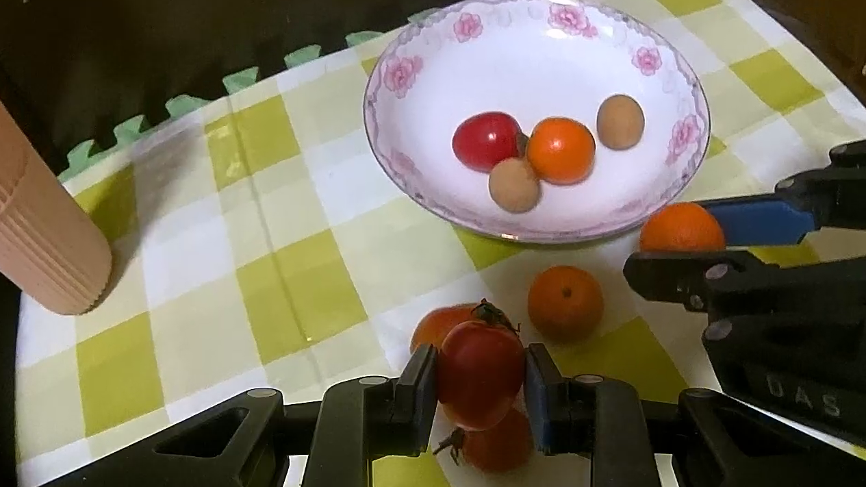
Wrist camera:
Please work out how wide the loose mandarin is.
(A) 0.033 m
(B) 0.064 m
(C) 0.017 m
Answer:
(A)
Straight-line distance, the checked counter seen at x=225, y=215 to the loose mandarin seen at x=565, y=302?
(A) 0.307 m
(B) 0.115 m
(C) 0.188 m
(D) 0.070 m
Answer:
(C)
Need to know the nearer one: the red tomato or the checked counter.
(A) the red tomato
(B) the checked counter
Answer:
(A)
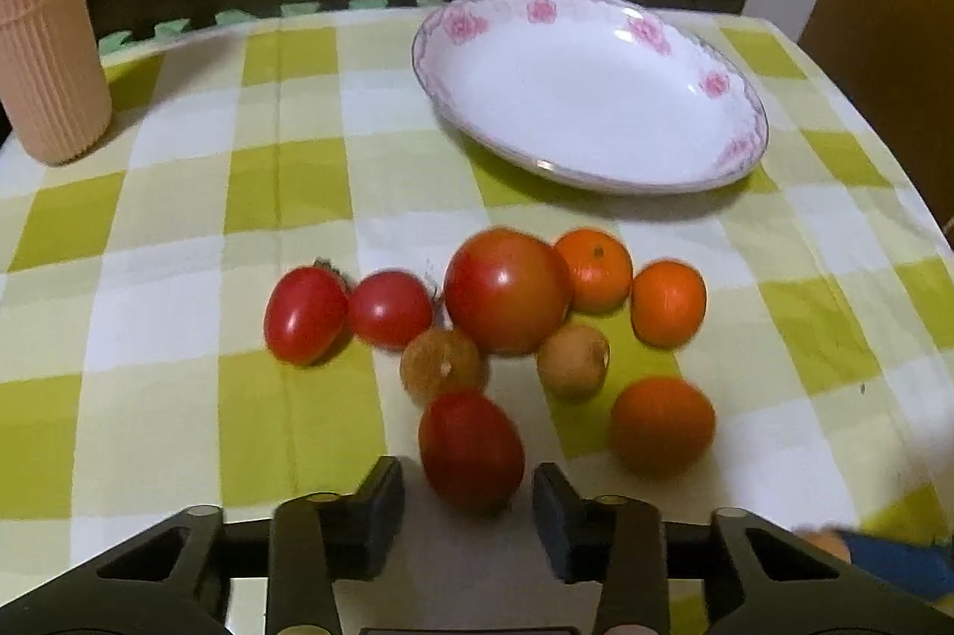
Please work out how wide the large tomato is.
(A) 0.089 m
(B) 0.009 m
(C) 0.019 m
(D) 0.041 m
Answer:
(D)
Straight-line distance, the large tomato seen at x=506, y=290 to the green-checked tablecloth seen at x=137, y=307?
(A) 0.066 m
(B) 0.649 m
(C) 0.302 m
(D) 0.141 m
Answer:
(D)
